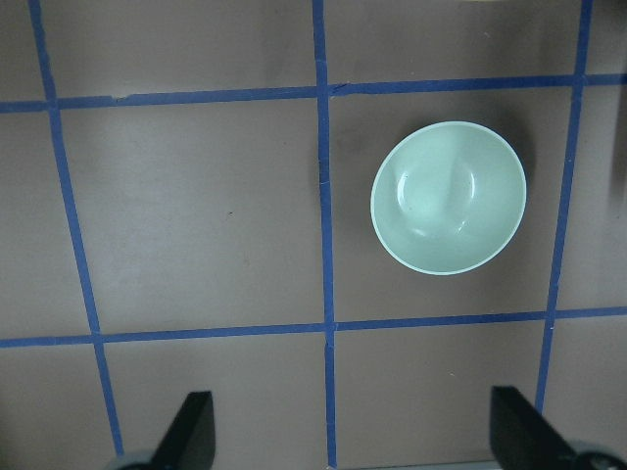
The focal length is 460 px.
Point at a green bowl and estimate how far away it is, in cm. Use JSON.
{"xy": [449, 196], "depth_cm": 43.7}
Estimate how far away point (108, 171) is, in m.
0.429
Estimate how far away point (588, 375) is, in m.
0.512
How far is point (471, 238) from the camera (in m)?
0.428
